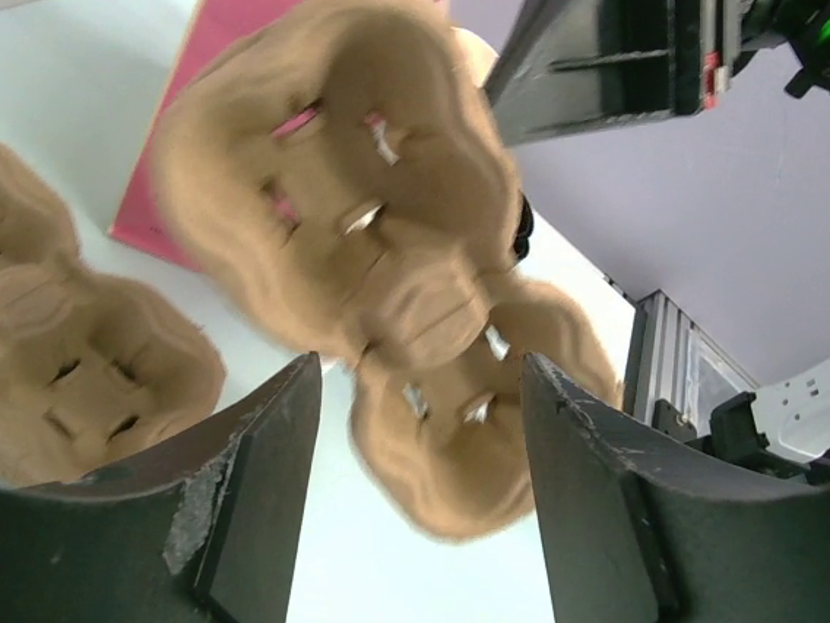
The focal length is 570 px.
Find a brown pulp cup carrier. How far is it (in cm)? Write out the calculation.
Pixel: (338, 174)
Edge pixels: (296, 349), (514, 166)
Span in pixels = √((514 − 296)² + (349 − 166)²) = 285 px
Actual span ≈ 9.2 cm
Distance = focal length × actual span / span in pixels = 570 × 9.2 / 285 = 18.4 cm
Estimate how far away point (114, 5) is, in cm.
53.0
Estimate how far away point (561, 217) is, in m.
0.852
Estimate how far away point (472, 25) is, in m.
0.693
